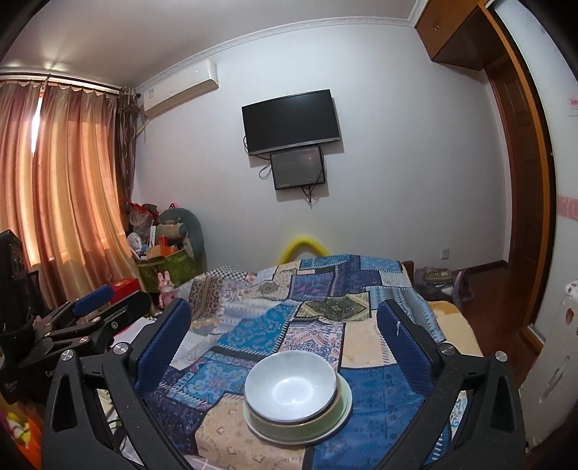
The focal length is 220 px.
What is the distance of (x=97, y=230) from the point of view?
139.5 centimetres

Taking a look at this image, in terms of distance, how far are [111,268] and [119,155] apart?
3.698 feet

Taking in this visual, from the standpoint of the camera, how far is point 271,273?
114.7 centimetres

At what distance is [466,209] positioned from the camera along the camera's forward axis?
57.55 inches

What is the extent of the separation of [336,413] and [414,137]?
187.9 centimetres

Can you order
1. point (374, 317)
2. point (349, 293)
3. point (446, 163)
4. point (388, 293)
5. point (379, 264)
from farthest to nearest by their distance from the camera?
point (446, 163) > point (379, 264) > point (349, 293) > point (388, 293) > point (374, 317)

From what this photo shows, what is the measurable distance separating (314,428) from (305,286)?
0.739 meters

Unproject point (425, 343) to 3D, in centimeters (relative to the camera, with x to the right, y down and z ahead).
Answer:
(6.4, 4.7, 7.8)

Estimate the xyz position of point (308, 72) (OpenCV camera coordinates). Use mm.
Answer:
(214, -1393, 1461)

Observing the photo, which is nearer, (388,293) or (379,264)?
(388,293)

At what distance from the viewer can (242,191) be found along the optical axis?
1822 mm

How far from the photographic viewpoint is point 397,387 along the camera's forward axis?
0.311 metres

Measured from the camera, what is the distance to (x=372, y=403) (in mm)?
295

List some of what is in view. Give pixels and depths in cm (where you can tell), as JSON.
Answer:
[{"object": "white bowl", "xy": [291, 388], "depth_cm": 32.9}, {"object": "pale green plate", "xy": [345, 409], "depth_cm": 27.2}, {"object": "curtain", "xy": [65, 181]}, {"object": "patchwork bedspread", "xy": [275, 325], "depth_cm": 64.3}, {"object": "green bowl", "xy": [307, 427], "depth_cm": 23.1}]

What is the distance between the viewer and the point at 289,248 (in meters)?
1.830

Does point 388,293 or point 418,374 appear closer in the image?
point 418,374

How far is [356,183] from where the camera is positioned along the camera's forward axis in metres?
1.628

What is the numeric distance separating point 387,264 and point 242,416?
34.56 inches
